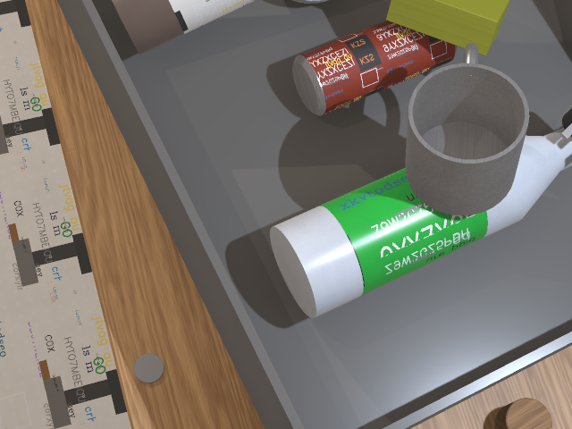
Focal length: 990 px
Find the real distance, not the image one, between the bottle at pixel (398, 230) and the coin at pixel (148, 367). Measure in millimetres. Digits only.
216
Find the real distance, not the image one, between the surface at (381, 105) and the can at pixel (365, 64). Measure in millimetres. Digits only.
56
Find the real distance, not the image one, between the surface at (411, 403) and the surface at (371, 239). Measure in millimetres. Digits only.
138
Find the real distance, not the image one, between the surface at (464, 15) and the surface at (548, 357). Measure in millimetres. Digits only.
279
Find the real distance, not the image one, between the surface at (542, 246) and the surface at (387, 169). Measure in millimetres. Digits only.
143
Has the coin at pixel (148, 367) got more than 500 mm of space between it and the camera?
yes
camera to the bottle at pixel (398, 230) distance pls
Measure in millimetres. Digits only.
733
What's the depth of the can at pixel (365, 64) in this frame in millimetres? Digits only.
804
